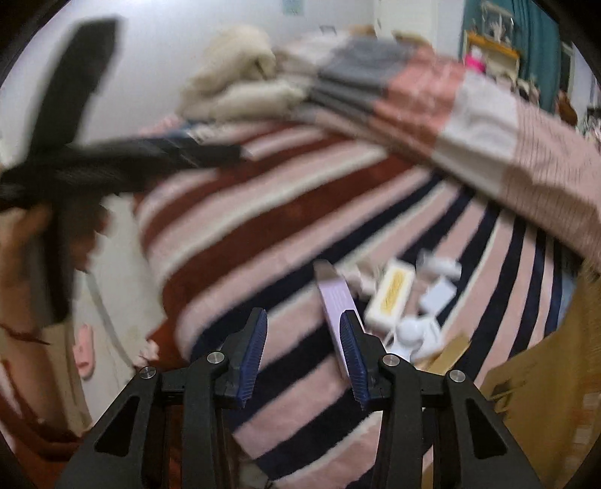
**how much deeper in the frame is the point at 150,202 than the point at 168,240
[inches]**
2.6

